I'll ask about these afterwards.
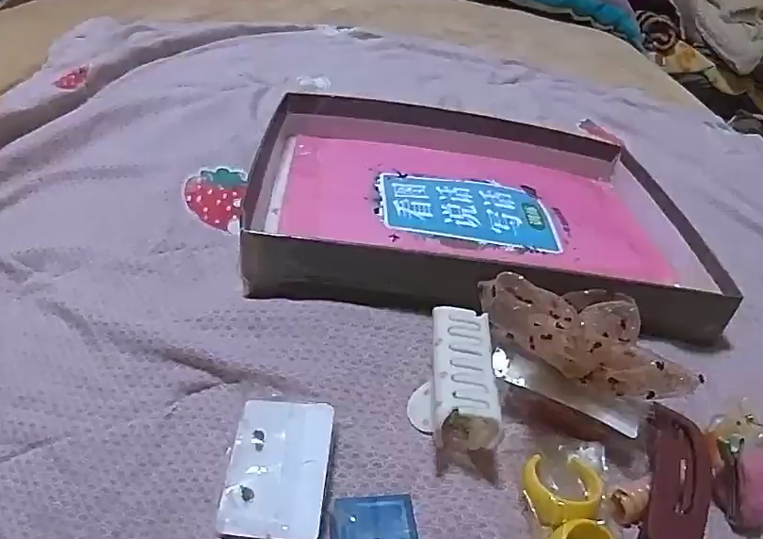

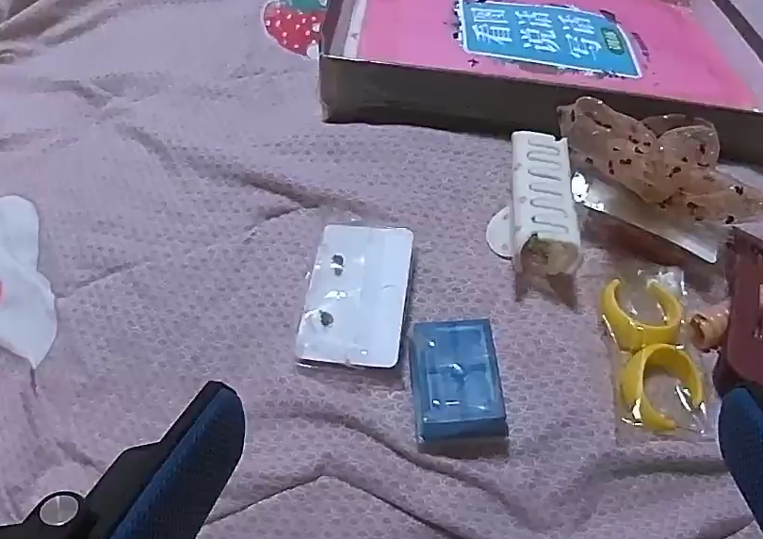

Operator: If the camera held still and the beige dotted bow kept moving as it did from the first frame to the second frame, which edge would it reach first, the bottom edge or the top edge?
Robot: the top edge
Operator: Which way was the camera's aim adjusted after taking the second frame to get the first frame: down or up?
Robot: up
